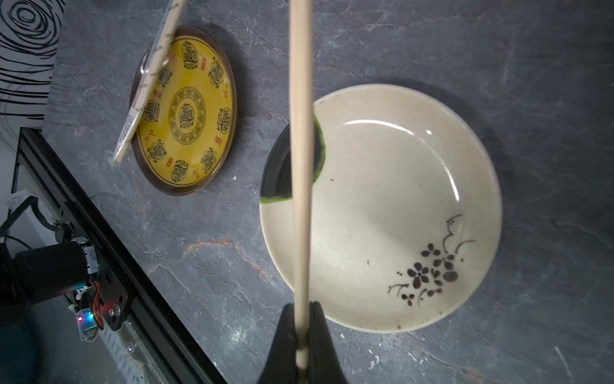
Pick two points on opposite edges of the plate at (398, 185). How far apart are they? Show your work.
True size ≈ 13.7 cm
Opposite edges: (404, 330), (409, 89)
Size in pixels = √((409 - 404)² + (330 - 89)²) = 241 px
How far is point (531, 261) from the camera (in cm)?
12.2
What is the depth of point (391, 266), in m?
0.15
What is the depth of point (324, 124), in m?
0.15
